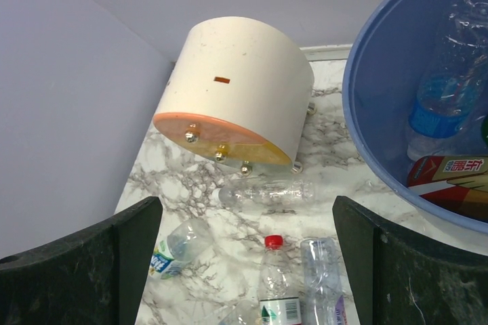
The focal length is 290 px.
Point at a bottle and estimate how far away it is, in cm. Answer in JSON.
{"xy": [279, 307], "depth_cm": 43.9}
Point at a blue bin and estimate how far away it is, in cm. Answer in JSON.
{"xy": [391, 52], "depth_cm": 28.5}
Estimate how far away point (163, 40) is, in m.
0.85
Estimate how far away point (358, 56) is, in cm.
26.2
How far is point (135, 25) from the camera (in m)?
0.81
